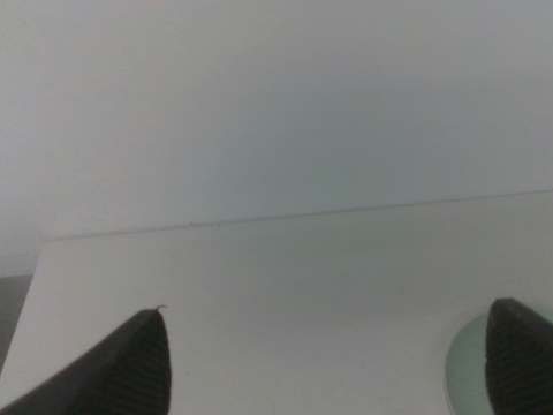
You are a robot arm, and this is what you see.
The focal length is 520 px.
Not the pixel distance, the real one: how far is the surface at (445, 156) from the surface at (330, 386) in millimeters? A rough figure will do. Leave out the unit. 322
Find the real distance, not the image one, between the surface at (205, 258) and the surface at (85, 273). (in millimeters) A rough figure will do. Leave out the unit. 134
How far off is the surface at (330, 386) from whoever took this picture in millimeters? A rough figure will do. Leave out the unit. 477
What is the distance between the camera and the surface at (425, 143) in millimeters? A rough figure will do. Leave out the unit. 623
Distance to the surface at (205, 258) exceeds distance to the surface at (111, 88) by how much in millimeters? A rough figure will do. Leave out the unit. 82
